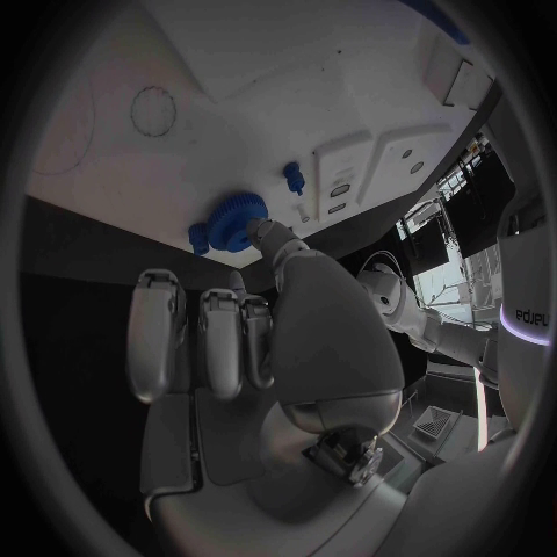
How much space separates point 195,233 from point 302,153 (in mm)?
109

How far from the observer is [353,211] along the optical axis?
0.229 meters

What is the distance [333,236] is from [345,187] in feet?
0.635

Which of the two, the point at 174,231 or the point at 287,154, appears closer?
the point at 287,154

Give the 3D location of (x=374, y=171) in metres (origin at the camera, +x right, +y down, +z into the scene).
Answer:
(0.106, -0.091, 0.131)

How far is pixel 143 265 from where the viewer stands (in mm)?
156

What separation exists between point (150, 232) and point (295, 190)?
133 mm

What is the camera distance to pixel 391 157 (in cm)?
11.2

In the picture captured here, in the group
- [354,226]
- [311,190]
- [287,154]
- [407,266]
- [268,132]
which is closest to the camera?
[268,132]

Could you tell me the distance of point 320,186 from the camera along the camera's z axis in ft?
0.445

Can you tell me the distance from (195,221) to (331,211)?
0.163 meters

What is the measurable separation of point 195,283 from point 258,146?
27.0cm

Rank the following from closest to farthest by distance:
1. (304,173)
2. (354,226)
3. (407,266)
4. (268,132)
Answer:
(268,132)
(304,173)
(354,226)
(407,266)

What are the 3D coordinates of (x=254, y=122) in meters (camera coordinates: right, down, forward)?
(-0.011, -0.072, 0.072)

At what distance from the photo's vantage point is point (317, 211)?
190 mm

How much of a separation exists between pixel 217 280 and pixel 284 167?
0.868 ft

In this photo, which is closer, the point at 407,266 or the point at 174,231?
the point at 174,231

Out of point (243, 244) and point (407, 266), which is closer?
point (243, 244)

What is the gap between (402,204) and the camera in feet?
0.892

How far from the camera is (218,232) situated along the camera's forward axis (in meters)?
0.132

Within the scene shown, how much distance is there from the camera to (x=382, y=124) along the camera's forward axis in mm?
85

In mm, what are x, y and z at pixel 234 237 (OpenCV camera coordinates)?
(-36, -29, 136)

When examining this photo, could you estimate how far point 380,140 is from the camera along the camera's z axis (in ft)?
0.327
